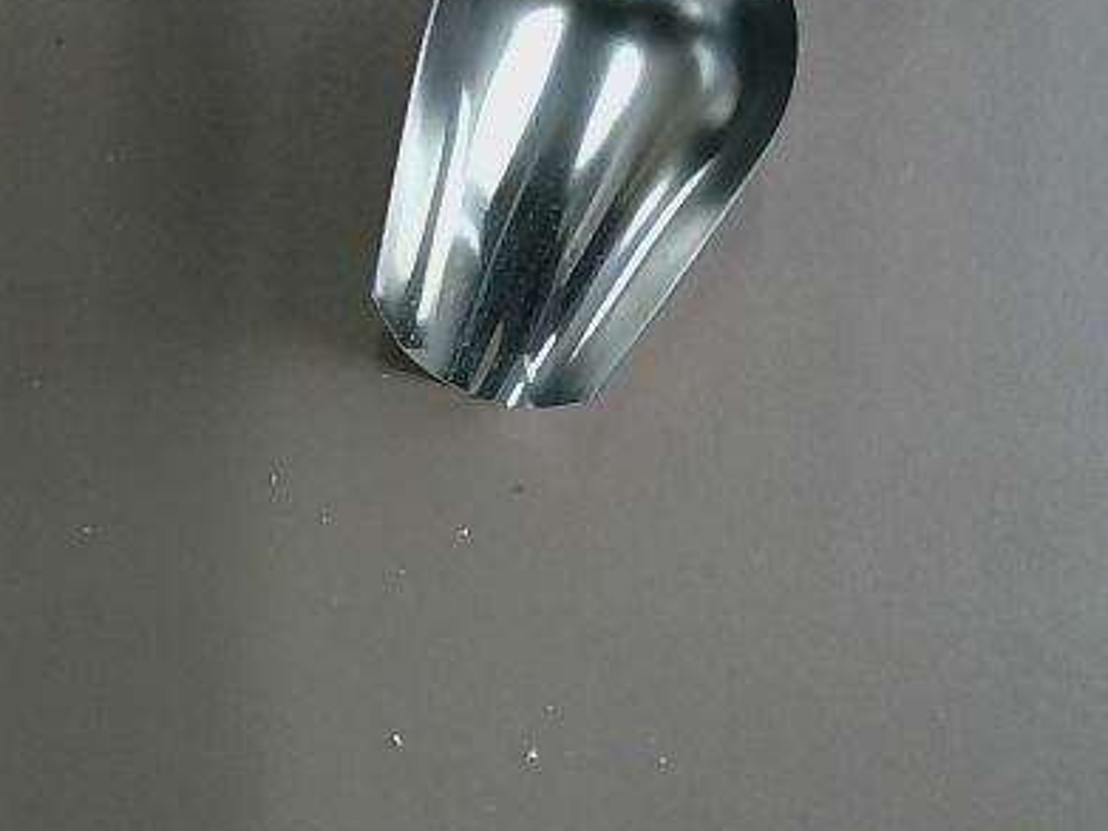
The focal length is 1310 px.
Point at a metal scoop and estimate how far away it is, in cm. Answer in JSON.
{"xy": [573, 143], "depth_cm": 35.8}
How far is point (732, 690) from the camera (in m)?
0.384
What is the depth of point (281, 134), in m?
0.376
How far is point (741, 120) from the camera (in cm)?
35.3
